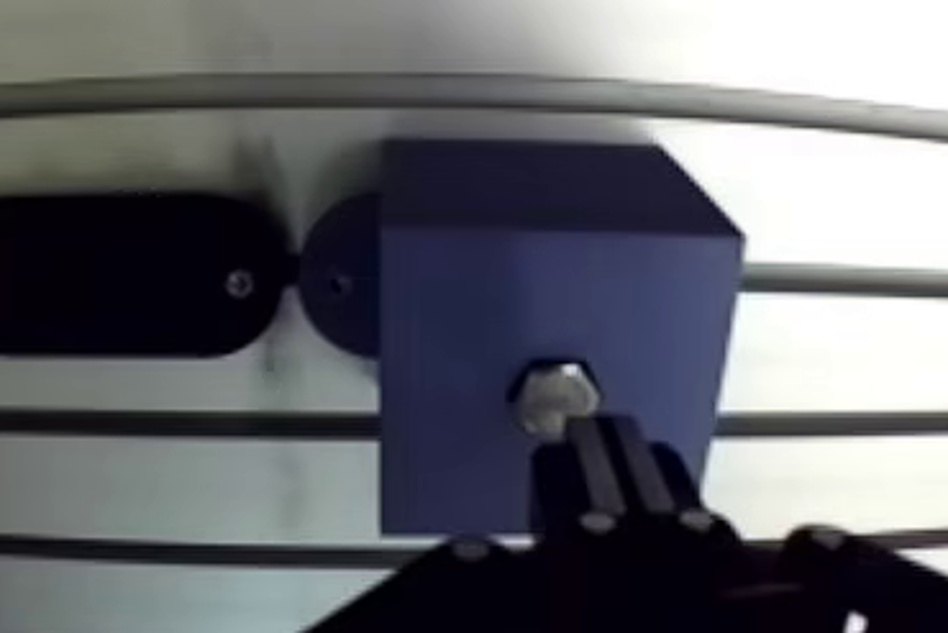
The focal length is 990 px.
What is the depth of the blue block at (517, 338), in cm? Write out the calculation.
Actual size ≈ 7.2 cm
Edges: (383, 338), (726, 338)
Size in the image = 726 - 383 = 343 px
Distance = focal length · actual size / size in the image = 990 · 7.2 / 343 = 20.8 cm
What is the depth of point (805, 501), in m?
0.31
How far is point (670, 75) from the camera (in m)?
0.24
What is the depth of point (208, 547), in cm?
31.7
